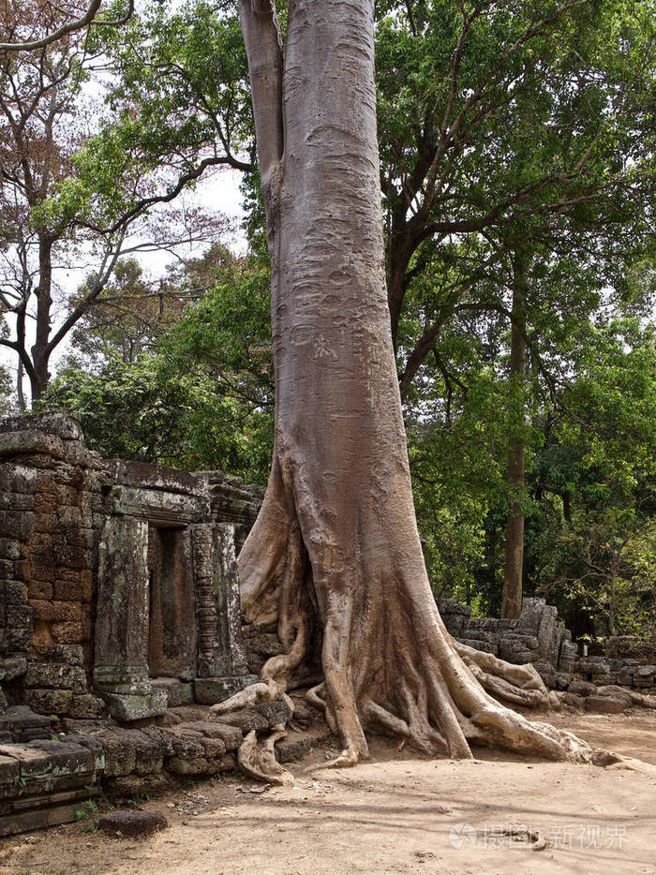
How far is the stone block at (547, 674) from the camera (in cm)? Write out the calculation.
Edges: (539, 661), (555, 689)
Actual size ≈ 33.5 cm
Size in pixels = √((555 − 539)² + (689 − 661)²) = 32 px
Focal length ≈ 820 px
Depth = focal length × actual size ÷ size in pixels = 820 × 33.5 ÷ 32 = 858.4 cm
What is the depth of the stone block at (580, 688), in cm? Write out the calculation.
Edges: (567, 685), (597, 692)
Actual size ≈ 31.9 cm
Size in pixels = √((597 − 567)² + (692 − 685)²) = 31 px
Depth = focal length × actual size ÷ size in pixels = 820 × 31.9 ÷ 31 = 843.8 cm
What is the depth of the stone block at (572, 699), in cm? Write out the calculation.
Edges: (558, 697), (584, 698)
Actual size ≈ 26.0 cm
Size in pixels = √((584 − 558)² + (698 − 697)²) = 26 px
Depth = focal length × actual size ÷ size in pixels = 820 × 26.0 ÷ 26 = 820.0 cm
